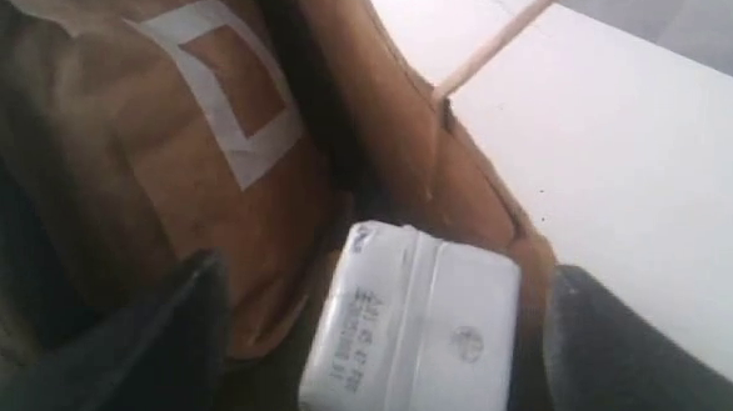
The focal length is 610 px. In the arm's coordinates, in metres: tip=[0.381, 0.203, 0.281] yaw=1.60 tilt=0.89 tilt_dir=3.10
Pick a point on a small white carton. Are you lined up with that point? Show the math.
Small white carton: at (413, 346)
Going straight down, the gripper lands at: (379, 330)
Offset right in the picture ≈ 0.008 m
Offset up in the picture ≈ -0.003 m
Picture right, in the arm's axes = (cos(yaw), sin(yaw)) = (cos(1.60), sin(1.60)) = (-0.029, 1.000)
Picture up, in the arm's axes = (-sin(yaw), cos(yaw)) = (-1.000, -0.029)
Move = offset right × picture right + offset up × picture up = 0.008 × (-0.029, 1.000) + (-0.003) × (-1.000, -0.029) = (0.003, 0.008) m
Goal = tip + move = (0.381, 0.203) + (0.003, 0.008) = (0.384, 0.211) m
Distance to move = √(0.003² + 0.008²) = 0.009 m
Lined up (within 0.02 m)? 0.009 < 0.02, so yes
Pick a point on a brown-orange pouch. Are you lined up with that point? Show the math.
Brown-orange pouch: at (158, 143)
Going straight down, the gripper lands at: (379, 330)
Offset right in the picture ≈ -0.065 m
Offset up in the picture ≈ 0.059 m
Picture right, in the arm's axes = (cos(yaw), sin(yaw)) = (cos(1.60), sin(1.60)) = (-0.029, 1.000)
Picture up, in the arm's axes = (-sin(yaw), cos(yaw)) = (-1.000, -0.029)
Move = offset right × picture right + offset up × picture up = -0.065 × (-0.029, 1.000) + 0.059 × (-1.000, -0.029) = (-0.057, -0.067) m
Goal = tip + move = (0.381, 0.203) + (-0.057, -0.067) = (0.324, 0.136) m
Distance to move = √((-0.057)² + (-0.067)²) = 0.088 m
Lined up (within 0.02 m)? 0.088 ≥ 0.02, so no
